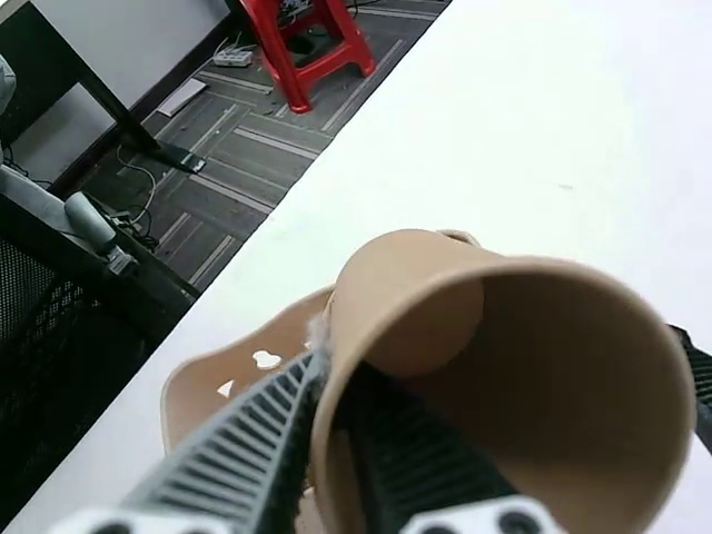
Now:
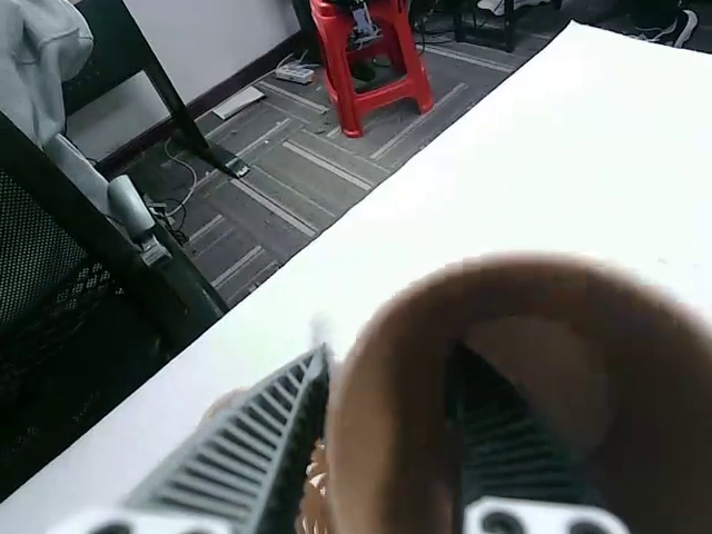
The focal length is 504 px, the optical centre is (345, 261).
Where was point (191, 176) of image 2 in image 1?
[149, 179]
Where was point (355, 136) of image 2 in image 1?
[304, 110]
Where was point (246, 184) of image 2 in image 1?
[205, 177]
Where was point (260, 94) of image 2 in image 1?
[202, 84]
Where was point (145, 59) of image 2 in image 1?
[78, 72]
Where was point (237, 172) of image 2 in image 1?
[194, 168]
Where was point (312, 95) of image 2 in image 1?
[254, 76]
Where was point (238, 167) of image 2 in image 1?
[194, 162]
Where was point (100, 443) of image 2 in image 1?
[99, 438]
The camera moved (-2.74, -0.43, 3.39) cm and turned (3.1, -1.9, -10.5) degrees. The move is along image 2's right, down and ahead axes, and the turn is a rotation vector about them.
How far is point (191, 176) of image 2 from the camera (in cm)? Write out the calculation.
Match in image 1: (149, 179)
Lens distortion: small
With the camera's turn undone = (149, 179) rotated by (-3.1, 1.9, 10.5) degrees = (185, 175)
Parallax in x = 185 − 191 = -6 px, too small to triangulate
Estimated depth ≈ 162.7 cm
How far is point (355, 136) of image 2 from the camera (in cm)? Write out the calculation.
Match in image 1: (304, 110)
Lens distortion: small
With the camera's turn undone = (304, 110) rotated by (-3.1, 1.9, 10.5) degrees = (346, 136)
Parallax in x = 346 − 355 = -9 px, too small to triangulate
Estimated depth ≈ 156.3 cm
